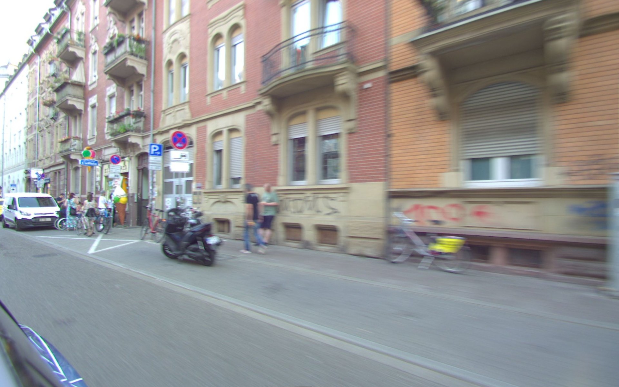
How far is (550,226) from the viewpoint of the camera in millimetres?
5439

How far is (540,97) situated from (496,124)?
30.9 inches

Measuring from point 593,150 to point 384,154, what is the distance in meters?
3.60

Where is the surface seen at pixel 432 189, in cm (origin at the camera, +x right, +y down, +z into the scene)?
(264, -6, 661)

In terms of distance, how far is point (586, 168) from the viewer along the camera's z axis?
17.0ft

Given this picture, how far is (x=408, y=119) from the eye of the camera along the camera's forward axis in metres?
7.09

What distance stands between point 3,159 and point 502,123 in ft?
188

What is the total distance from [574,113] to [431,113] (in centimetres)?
234

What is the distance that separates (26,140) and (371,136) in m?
39.3

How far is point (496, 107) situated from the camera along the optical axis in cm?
617

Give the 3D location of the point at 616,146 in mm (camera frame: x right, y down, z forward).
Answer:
(4790, -680, 4941)

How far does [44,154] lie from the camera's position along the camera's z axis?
28.8 metres

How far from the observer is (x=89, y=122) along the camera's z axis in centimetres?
2118

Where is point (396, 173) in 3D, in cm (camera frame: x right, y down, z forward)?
(206, -41, 723)

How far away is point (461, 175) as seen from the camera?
6.41 metres

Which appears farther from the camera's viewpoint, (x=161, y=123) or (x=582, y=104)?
(x=161, y=123)

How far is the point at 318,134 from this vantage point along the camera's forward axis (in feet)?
29.1

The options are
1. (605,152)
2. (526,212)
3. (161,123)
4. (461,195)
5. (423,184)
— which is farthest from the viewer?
(161,123)

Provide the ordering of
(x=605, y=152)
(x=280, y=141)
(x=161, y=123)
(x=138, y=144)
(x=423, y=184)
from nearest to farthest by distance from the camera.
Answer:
1. (x=605, y=152)
2. (x=423, y=184)
3. (x=280, y=141)
4. (x=161, y=123)
5. (x=138, y=144)

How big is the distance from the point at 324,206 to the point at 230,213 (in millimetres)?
4137

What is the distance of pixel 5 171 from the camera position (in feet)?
135

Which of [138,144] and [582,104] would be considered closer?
[582,104]
